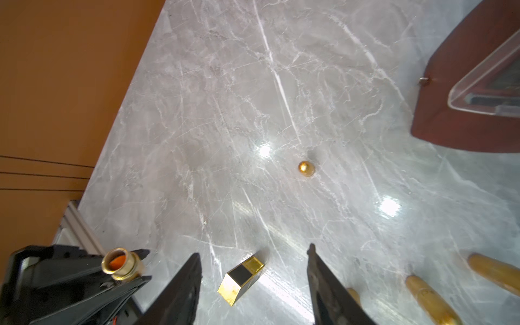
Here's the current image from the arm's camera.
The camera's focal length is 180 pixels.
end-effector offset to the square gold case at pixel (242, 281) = Left: 1cm / down: 12cm / forward: 7cm
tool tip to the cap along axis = 14cm
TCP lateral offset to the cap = Right: 6cm
